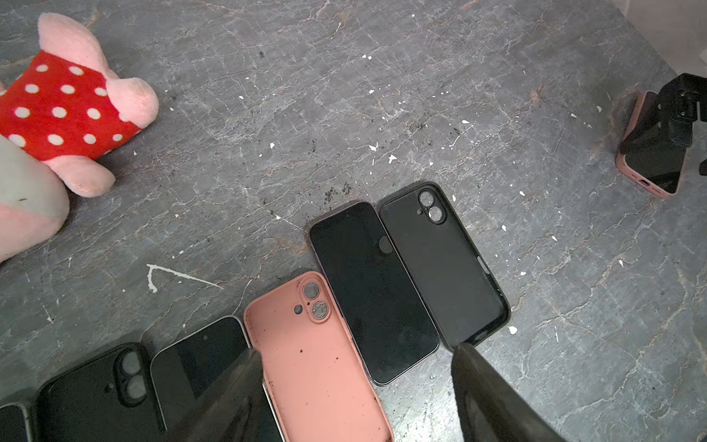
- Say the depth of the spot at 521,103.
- 14 in.
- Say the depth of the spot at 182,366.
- 8 in.
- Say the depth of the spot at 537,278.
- 11 in.
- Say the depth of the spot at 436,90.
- 13 in.
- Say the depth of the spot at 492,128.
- 13 in.
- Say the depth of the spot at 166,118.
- 11 in.
